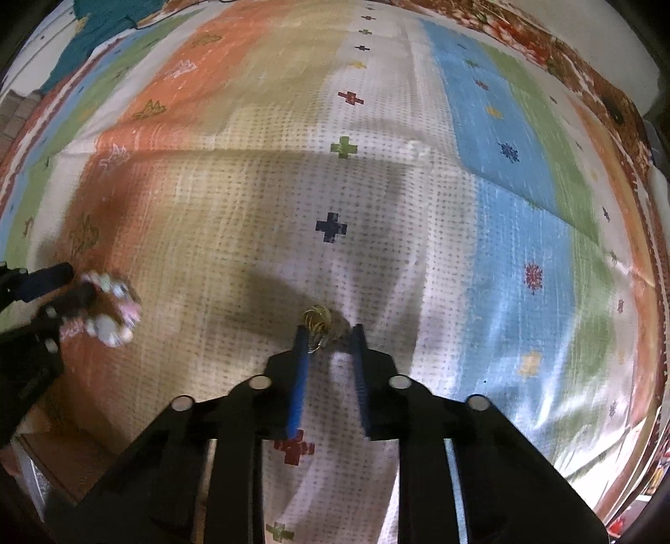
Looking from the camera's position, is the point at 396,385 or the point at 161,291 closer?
the point at 396,385

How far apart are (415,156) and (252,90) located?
0.14m

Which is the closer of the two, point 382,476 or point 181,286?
point 382,476

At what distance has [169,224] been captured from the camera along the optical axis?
13.1 centimetres

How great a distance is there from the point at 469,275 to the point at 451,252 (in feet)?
0.06

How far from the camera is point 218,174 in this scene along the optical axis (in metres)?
0.14

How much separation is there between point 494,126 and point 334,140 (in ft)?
0.52

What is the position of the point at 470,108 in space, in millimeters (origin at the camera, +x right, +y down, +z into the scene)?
(126, -153, 177)

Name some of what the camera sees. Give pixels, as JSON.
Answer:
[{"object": "small gold wire earring", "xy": [317, 320]}]

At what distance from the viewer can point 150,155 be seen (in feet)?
0.46

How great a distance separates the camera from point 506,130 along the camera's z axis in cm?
17.6

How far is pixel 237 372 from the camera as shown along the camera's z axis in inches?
4.47

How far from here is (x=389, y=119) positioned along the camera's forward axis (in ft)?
0.52

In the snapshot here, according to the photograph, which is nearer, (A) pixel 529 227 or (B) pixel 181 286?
(B) pixel 181 286

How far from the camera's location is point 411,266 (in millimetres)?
130

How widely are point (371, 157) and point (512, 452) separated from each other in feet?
0.52

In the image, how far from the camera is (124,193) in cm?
13.3

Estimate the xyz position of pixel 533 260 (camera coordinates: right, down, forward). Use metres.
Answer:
(0.138, -0.009, 0.139)
